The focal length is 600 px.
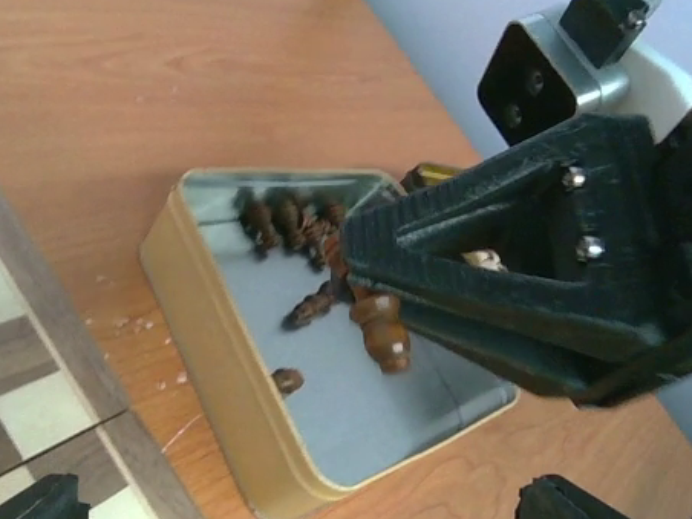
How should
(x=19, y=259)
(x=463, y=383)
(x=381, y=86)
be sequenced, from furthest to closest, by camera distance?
1. (x=381, y=86)
2. (x=463, y=383)
3. (x=19, y=259)

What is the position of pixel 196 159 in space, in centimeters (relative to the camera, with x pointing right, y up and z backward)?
(-10.2, 6.8, -40.8)

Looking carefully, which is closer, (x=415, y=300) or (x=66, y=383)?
(x=415, y=300)

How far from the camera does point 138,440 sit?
0.805ft

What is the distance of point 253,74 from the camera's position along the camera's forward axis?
20.19 inches

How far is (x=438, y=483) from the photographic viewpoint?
0.373 metres

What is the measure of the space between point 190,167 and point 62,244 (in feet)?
0.384

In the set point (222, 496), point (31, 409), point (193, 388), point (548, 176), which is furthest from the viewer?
point (193, 388)

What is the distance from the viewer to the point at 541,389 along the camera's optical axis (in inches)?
7.39

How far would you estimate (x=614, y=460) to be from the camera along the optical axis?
0.507 metres

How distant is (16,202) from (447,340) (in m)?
0.245

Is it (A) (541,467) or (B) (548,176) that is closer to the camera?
(B) (548,176)

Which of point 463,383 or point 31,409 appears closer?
point 31,409

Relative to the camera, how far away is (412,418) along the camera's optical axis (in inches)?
15.29

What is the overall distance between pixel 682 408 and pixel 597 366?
0.586 metres

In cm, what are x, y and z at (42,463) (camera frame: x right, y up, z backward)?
(-11.7, -7.8, -21.7)

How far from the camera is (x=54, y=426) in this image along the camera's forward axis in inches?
8.95

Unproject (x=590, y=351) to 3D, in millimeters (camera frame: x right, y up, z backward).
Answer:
(63, -24, -159)

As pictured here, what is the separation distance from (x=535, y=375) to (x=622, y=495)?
14.82 inches

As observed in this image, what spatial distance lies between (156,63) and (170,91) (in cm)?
2.8

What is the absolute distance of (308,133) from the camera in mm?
511

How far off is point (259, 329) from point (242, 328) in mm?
82

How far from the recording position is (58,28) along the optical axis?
400 mm
